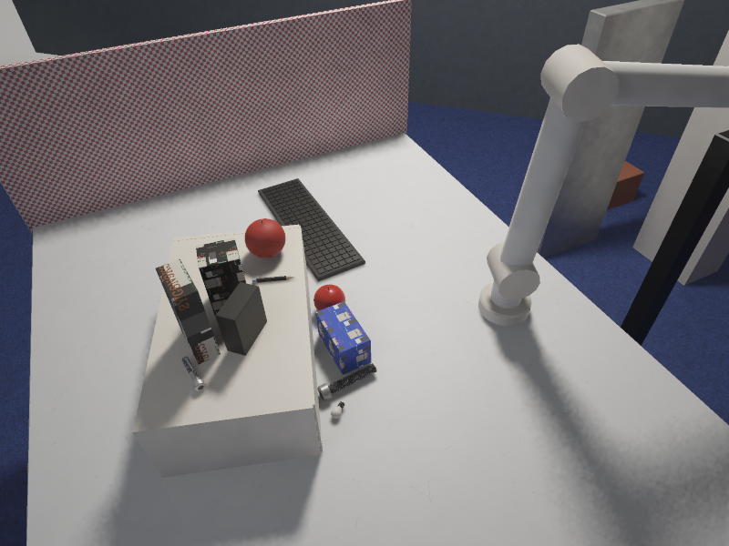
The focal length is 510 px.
nearer of the box at (343,338) and the keyboard at (315,227) ... box
nearer of point (491,304) and point (285,448) ... point (285,448)
depth to point (145,474) (meters) ... 0.892
the keyboard at (315,227) distance from point (491,304) (meters) ... 0.516
camera-to-point (162,460) distance (meters) ... 0.849
